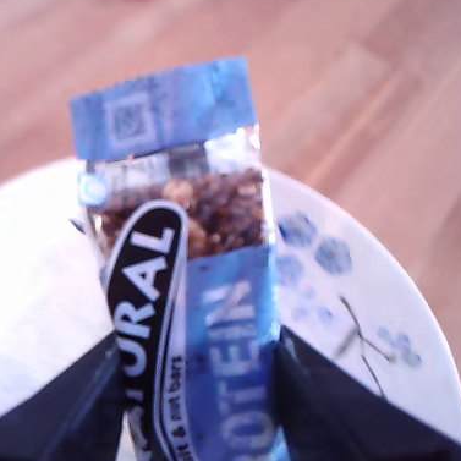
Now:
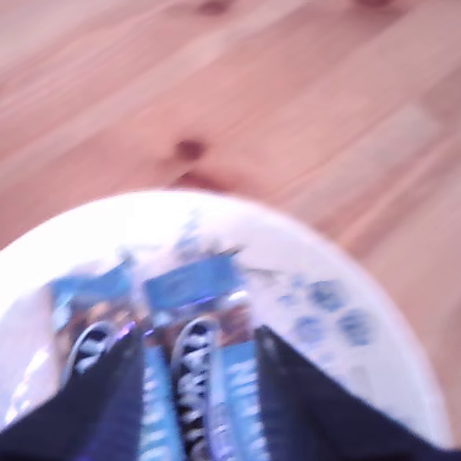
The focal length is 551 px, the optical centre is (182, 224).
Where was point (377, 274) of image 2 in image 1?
[351, 210]
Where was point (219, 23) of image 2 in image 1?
[148, 5]
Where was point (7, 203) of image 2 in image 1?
out of view
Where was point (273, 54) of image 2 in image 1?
[207, 24]
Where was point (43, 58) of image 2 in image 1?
out of view
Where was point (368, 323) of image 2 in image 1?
[347, 246]
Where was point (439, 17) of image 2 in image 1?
out of view
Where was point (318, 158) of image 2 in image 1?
[270, 111]
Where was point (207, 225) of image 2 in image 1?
hidden
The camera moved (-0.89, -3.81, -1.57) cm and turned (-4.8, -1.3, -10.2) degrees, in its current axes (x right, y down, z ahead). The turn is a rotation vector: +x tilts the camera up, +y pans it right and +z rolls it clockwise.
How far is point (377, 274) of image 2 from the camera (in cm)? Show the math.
Same point in image 1: (351, 210)
Lens distortion: small
Corrected for the turn = (351, 210) rotated by (4.8, 1.3, 10.2) degrees = (369, 195)
Shift in y = 195 - 274 = -79 px
Pixels from centre = 195 - 224 = -29 px
Depth = (focal length * move down - pixels from centre * move ahead) / shift = (551 * (-3.81) - (-29) * (-1.57)) / (-79) = (-2099.31 - 45.53) / (-79) = -2144.84 / (-79) = 27.1 cm
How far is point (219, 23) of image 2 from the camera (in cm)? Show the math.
Same point in image 1: (148, 5)
Lens distortion: small
Corrected for the turn = (148, 5) rotated by (4.8, 1.3, 10.2) degrees = (204, -52)
Shift in y = -52 - 23 = -75 px
Pixels from centre = -52 - 224 = -276 px
Depth = (focal length * move down - pixels from centre * move ahead) / shift = (551 * (-3.81) - (-276) * (-1.57)) / (-75) = (-2099.31 - 433.32) / (-75) = -2532.63 / (-75) = 33.8 cm
